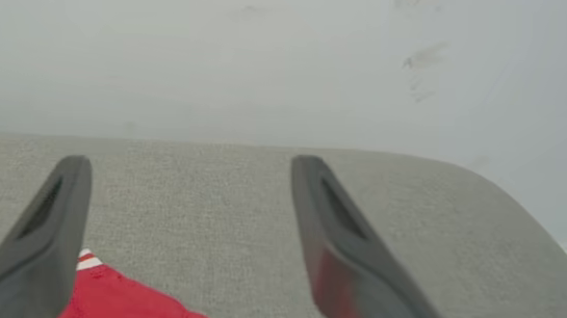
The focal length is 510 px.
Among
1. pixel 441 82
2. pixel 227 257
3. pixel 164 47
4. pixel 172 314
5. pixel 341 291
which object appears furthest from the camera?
pixel 441 82

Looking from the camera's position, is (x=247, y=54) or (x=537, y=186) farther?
(x=537, y=186)

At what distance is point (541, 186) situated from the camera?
0.76 metres

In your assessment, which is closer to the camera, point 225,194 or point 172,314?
point 172,314

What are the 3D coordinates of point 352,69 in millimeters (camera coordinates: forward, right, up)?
(620, 78, 107)

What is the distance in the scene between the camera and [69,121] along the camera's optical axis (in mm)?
601

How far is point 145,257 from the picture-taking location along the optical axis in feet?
1.00

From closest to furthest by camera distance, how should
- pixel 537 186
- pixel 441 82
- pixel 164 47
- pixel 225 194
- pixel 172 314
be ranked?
pixel 172 314
pixel 225 194
pixel 164 47
pixel 441 82
pixel 537 186

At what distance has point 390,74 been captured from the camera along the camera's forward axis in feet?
2.07

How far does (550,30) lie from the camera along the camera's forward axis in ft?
2.07

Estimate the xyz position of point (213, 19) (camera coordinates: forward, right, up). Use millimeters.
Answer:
(562, -78, 158)

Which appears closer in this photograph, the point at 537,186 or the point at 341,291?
the point at 341,291

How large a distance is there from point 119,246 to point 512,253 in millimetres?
268

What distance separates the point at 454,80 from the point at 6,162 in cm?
51.1

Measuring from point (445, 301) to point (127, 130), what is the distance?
432mm

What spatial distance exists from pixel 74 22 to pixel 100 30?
0.100 feet

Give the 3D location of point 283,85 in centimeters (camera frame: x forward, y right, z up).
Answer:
(61.9, -0.1, 8.9)

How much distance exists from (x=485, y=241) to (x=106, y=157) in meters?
0.29

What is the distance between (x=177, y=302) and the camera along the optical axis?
0.885 ft

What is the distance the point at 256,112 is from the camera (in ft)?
2.07

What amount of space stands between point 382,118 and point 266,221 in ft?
1.14

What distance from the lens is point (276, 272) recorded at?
0.32 metres

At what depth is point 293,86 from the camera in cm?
62.1
